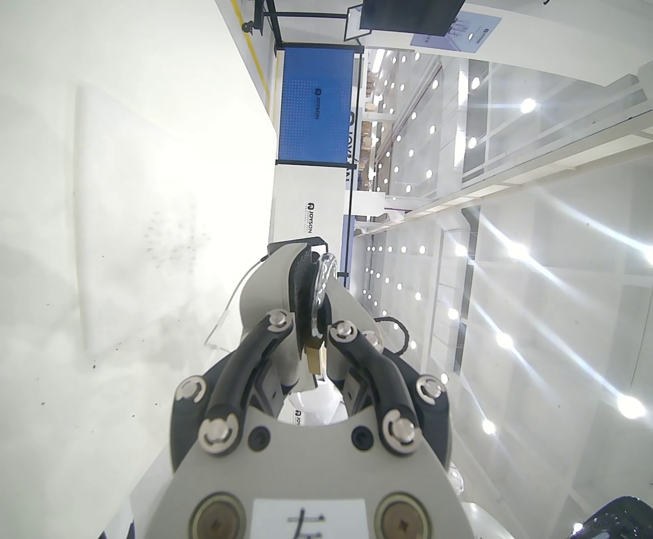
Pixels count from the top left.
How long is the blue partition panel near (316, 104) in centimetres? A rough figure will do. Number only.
156
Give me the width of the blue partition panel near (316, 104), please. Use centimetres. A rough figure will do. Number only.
99
